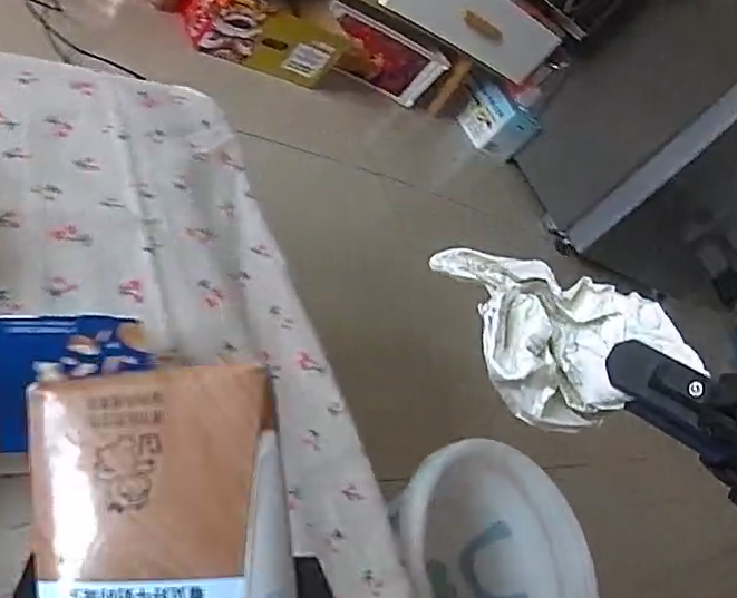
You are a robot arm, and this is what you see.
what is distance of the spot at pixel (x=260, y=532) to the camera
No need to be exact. roughly 91 mm
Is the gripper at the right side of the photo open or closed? The gripper appears to be closed on a crumpled white item.
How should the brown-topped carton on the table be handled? Grip its sides gently, without crushing it.
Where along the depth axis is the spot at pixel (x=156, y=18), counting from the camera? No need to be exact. roughly 1134 mm
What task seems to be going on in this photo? A crumpled piece of white paper or tissue seems to be on its way into the white bin.
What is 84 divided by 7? 84 divided by 7 is 12.
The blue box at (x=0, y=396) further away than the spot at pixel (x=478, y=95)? nope
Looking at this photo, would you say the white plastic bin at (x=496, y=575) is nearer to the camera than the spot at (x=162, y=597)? nope
